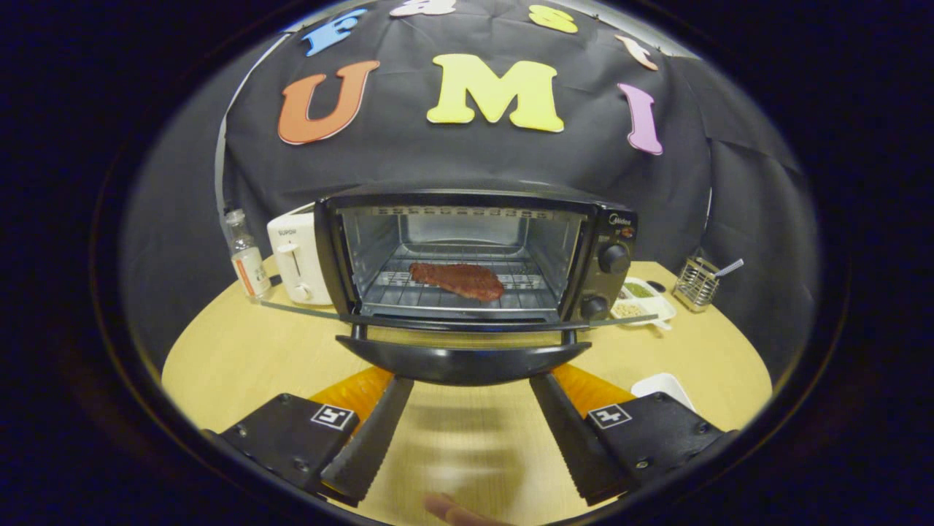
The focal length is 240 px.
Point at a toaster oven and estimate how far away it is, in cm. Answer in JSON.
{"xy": [475, 256], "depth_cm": 42.2}
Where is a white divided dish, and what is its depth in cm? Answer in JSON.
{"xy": [642, 302], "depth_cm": 34.4}
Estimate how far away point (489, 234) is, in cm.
45.6
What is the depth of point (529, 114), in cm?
46.9
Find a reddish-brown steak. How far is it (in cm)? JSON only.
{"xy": [458, 281], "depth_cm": 29.7}
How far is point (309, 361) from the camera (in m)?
0.218
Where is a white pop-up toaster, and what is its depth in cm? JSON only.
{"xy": [295, 259], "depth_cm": 27.1}
